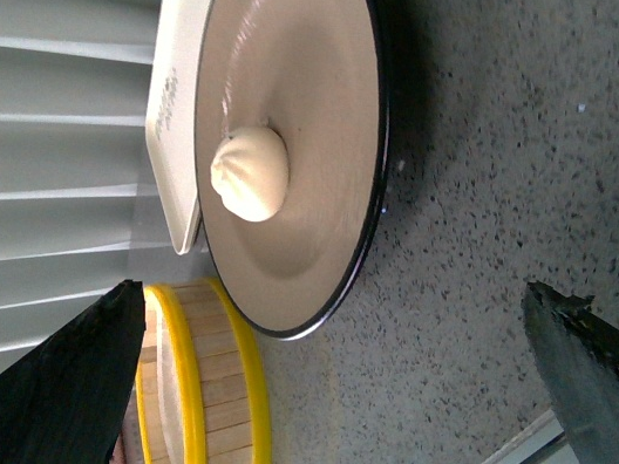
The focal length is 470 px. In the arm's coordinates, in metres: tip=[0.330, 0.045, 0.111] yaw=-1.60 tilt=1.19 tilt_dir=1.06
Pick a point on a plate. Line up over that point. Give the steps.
Plate: at (292, 59)
Going straight down, the gripper lands at: (597, 258)
Offset right in the picture ≈ -0.161 m
Offset up in the picture ≈ 0.084 m
Picture right, in the arm's axes = (cos(yaw), sin(yaw)) = (cos(-1.60), sin(-1.60)) = (-0.029, -1.000)
Picture up, in the arm's axes = (-sin(yaw), cos(yaw)) = (1.000, -0.029)
Move = offset right * picture right + offset up * picture up = -0.161 * (-0.029, -1.000) + 0.084 * (1.000, -0.029) = (0.089, 0.159) m
New position = tip + move = (0.330, 0.045) + (0.089, 0.159) = (0.419, 0.204) m
Length of the move = sqrt(0.089^2 + 0.159^2) = 0.182 m
Already lined up (within 0.02 m)? 0.182 >= 0.02, so no
